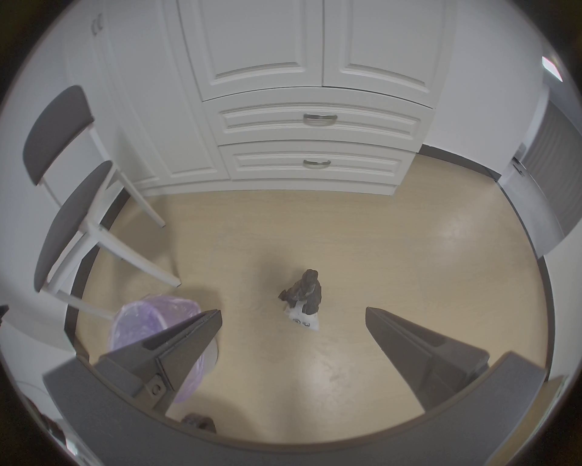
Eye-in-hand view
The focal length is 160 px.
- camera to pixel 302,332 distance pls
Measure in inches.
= 16.7
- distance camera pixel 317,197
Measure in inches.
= 28.2
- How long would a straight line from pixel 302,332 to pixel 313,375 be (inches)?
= 5.2
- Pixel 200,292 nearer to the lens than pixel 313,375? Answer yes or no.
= no
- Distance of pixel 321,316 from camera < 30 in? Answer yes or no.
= yes
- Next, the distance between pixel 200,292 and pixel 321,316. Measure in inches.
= 16.9
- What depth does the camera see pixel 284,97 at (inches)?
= 15.4
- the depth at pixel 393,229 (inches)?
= 23.7
